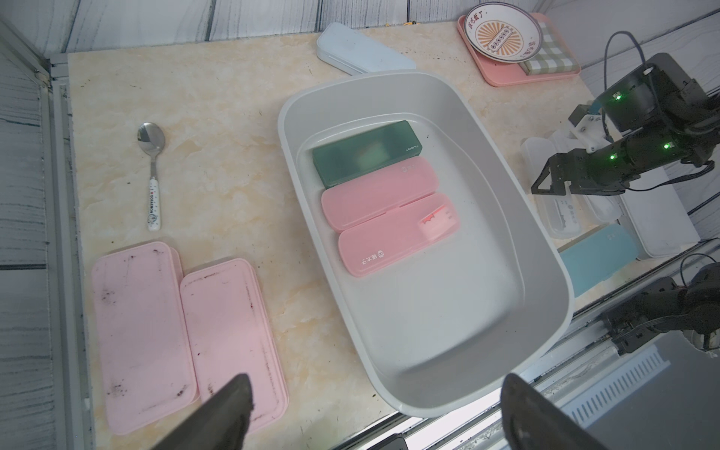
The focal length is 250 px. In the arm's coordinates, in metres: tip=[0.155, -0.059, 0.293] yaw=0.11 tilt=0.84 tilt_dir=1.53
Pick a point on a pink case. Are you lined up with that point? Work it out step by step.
Pink case: at (398, 233)
Where the gripper would land if lowered vertically: (334, 350)
Gap right in the image ~ 0.093 m
Gap up in the image ~ 0.163 m
Image right, in the arm's axes = (cos(yaw), sin(yaw)) = (cos(0.11), sin(0.11)) = (0.994, 0.110)
Image up, in the arm's axes = (-sin(yaw), cos(yaw)) = (-0.110, 0.994)
Move = gap right * image right + gap up * image up = 0.093 * (0.994, 0.110) + 0.163 * (-0.110, 0.994) = (0.075, 0.172) m
Goal = tip + move = (0.155, -0.059) + (0.075, 0.172) = (0.230, 0.113) m
Distance to move = sqrt(0.075**2 + 0.172**2) = 0.188 m
Lined up (within 0.02 m)? 0.188 >= 0.02, so no
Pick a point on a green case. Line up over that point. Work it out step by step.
Green case: at (361, 153)
Where the gripper would land if lowered vertically: (334, 350)
Gap right in the image ~ 0.030 m
Gap up in the image ~ 0.292 m
Image right, in the arm's axes = (cos(yaw), sin(yaw)) = (cos(0.11), sin(0.11)) = (0.994, 0.110)
Image up, in the arm's axes = (-sin(yaw), cos(yaw)) = (-0.110, 0.994)
Move = gap right * image right + gap up * image up = 0.030 * (0.994, 0.110) + 0.292 * (-0.110, 0.994) = (-0.002, 0.294) m
Goal = tip + move = (0.155, -0.059) + (-0.002, 0.294) = (0.153, 0.235) m
Distance to move = sqrt((-0.002)**2 + 0.294**2) = 0.294 m
Lined up to begin with (within 0.02 m)? 0.294 >= 0.02, so no
